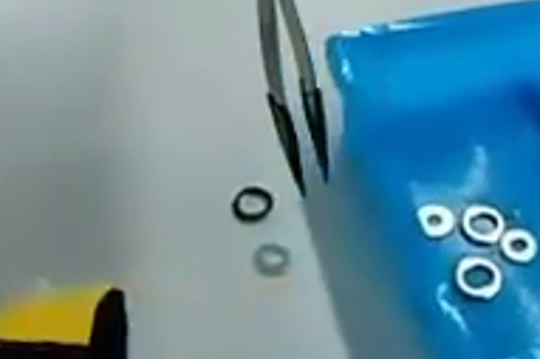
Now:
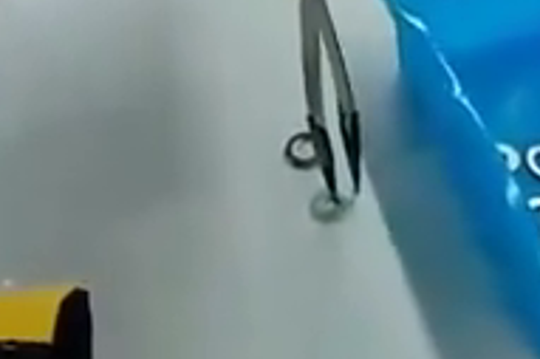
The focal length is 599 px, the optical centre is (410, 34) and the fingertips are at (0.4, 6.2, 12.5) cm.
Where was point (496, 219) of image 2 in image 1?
[421, 286]
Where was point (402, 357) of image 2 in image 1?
out of view
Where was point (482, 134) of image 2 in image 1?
[414, 198]
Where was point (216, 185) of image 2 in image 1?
[168, 234]
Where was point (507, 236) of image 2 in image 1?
[430, 303]
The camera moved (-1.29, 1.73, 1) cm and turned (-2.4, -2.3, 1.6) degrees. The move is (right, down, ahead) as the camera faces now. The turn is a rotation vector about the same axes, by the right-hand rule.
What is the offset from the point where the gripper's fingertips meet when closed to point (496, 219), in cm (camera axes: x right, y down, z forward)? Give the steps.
Same point in image 1: (421, 286)
Lens distortion: noticeable, but triangulation still works here
With the camera's turn undone = (421, 286) rotated by (2.4, 2.3, -1.6) degrees = (451, 257)
Shift in x = 451 - 496 = -45 px
Pixels from centre = 451 - 410 = 41 px
Depth = (focal length * move right - pixels from centre * move ahead) / shift = (599 * (-1.29) - 41 * 1) / (-45) = (-772.71 - 41) / (-45) = -813.71 / (-45) = 18.1 cm
Right of the camera ≈ 2.7 cm
Down from the camera ≈ 5.8 cm
Offset = (right, down, depth) - fingertips = (2.7, 5.8, 18.1) - (0.4, 6.2, 12.5) = (2.3, -0.4, 5.6) cm
Is that point where the fingertips would close? no
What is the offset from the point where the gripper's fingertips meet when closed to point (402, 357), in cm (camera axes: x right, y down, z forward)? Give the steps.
Same point in image 1: out of view, so can't triangulate
Estimated depth ≈ 17.0 cm
Right of the camera ≈ -0.2 cm
Down from the camera ≈ 10.2 cm
Offset = (right, down, depth) - fingertips = (-0.2, 10.2, 17.0) - (0.4, 6.2, 12.5) = (-0.6, 4.0, 4.5) cm
Is that point where the fingertips would close? no
